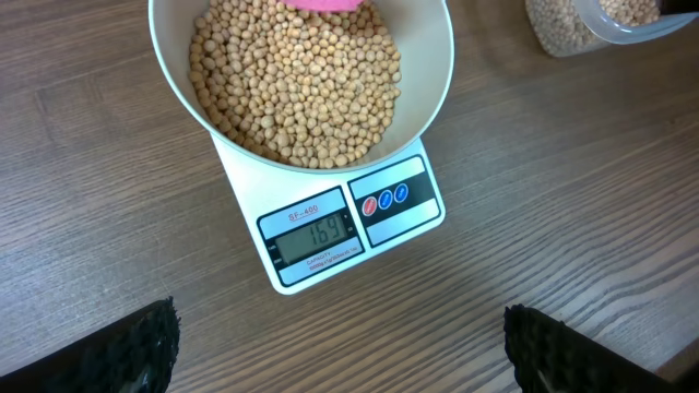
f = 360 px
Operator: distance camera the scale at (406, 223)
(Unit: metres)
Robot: 0.286
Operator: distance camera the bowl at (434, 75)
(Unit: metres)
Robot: 0.222
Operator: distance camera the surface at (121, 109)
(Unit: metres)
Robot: 0.255
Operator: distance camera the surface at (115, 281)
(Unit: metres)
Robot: 0.242
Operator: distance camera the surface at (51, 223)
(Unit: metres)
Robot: 0.236
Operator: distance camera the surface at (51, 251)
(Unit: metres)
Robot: 0.234
